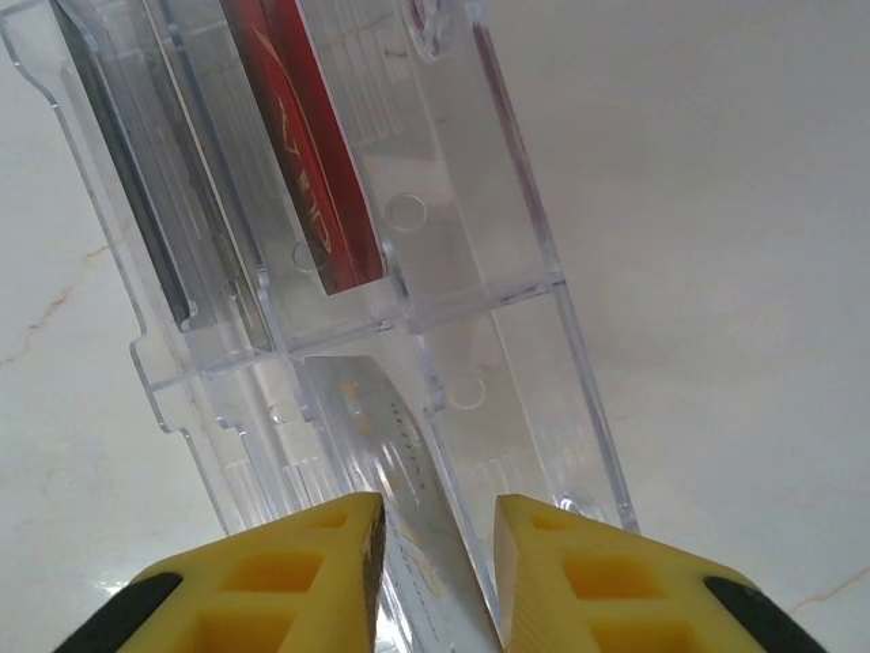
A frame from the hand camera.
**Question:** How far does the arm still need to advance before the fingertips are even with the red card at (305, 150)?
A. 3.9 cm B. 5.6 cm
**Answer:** A

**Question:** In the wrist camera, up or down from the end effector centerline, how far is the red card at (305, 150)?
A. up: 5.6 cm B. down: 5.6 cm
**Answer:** A

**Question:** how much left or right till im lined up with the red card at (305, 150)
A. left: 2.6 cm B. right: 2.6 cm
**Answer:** A

